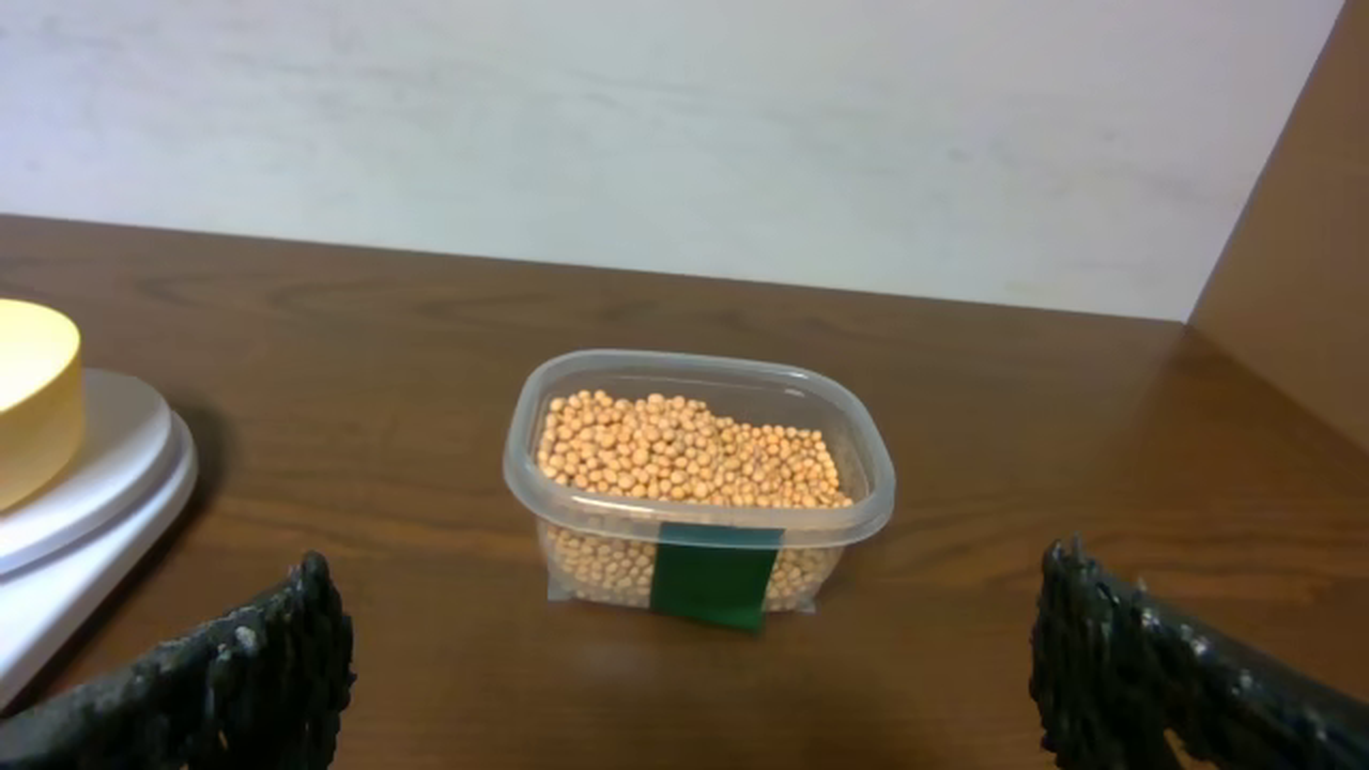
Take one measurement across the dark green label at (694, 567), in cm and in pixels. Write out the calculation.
Real size ~ 4.5 cm
Edge pixels: (655, 560), (767, 581)
Apparent size = sqrt((767 - 655)**2 + (581 - 560)**2) = 114 px
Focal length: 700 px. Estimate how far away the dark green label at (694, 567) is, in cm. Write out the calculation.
Distance from the camera = focal length * real size / apparent size = 700 * 4.5 / 114 = 27.6 cm
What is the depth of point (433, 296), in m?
0.53
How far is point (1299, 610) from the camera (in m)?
0.34
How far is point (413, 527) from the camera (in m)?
0.33
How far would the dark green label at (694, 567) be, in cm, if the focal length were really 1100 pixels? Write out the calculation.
Distance from the camera = focal length * real size / apparent size = 1100 * 4.5 / 114 = 43.4 cm
